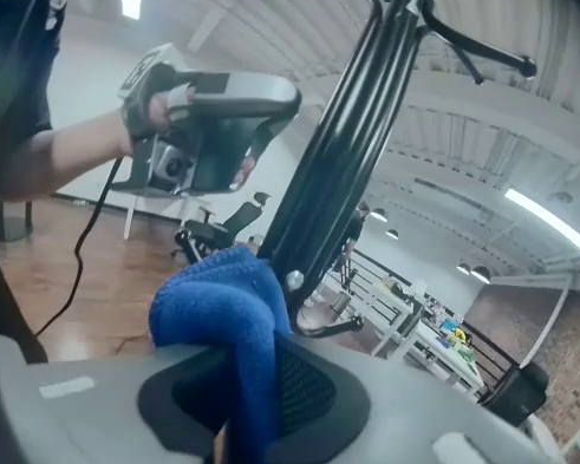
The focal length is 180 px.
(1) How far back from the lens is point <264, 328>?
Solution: Around 0.08 m
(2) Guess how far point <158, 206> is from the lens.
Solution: Around 2.76 m
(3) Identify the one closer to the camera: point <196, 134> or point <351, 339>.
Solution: Point <196, 134>
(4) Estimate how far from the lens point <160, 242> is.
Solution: Around 2.16 m
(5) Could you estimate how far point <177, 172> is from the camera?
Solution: Around 0.13 m
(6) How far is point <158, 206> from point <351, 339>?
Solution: Around 3.84 m
